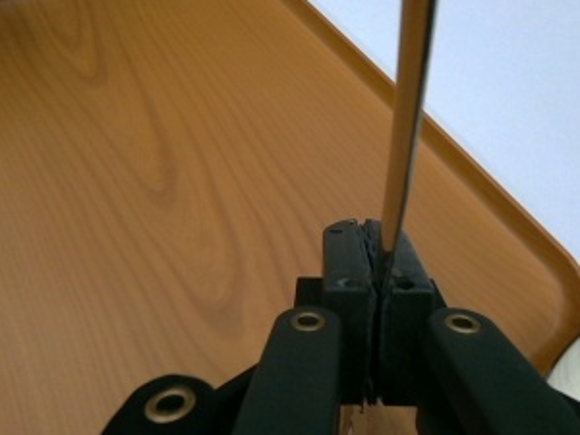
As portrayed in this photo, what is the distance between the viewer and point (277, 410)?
0.166 ft

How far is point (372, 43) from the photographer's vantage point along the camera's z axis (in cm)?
28.4

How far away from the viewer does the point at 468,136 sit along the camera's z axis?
0.243 m

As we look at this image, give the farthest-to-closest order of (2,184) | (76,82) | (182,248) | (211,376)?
1. (76,82)
2. (2,184)
3. (182,248)
4. (211,376)

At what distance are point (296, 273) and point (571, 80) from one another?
22.8cm

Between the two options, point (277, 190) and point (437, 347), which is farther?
point (277, 190)

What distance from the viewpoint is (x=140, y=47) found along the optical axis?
10.98 inches

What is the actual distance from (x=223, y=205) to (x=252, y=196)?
1.6cm

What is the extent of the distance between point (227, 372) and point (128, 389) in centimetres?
4.0

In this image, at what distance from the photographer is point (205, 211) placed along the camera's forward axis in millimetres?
216

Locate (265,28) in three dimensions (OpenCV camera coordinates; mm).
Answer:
(-16, -129, 287)

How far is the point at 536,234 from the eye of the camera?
19.8 centimetres

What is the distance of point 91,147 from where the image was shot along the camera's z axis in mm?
238

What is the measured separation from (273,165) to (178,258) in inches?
2.75

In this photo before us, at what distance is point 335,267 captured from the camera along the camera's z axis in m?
0.084

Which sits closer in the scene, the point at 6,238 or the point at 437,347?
the point at 437,347

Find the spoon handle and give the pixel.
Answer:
(406,116)

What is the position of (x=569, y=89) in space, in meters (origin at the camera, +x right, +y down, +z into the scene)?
(0.182, -0.083, 0.261)
